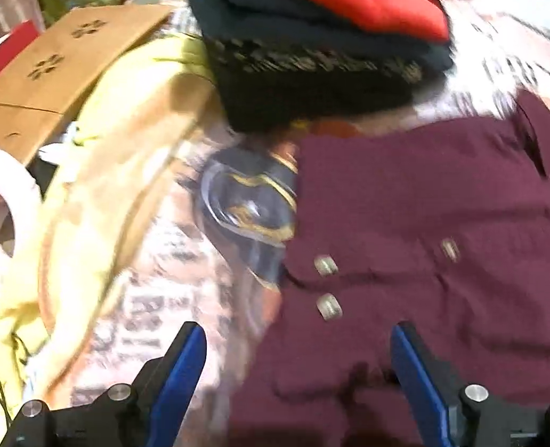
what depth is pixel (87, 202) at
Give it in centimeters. ~23.9 cm
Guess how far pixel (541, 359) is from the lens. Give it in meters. ~0.117 m
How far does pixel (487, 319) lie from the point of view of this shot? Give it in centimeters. ~14.6 cm
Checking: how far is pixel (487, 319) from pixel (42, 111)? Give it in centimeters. ~59.6 cm
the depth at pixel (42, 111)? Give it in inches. ~15.7 in
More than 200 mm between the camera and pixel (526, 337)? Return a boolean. false
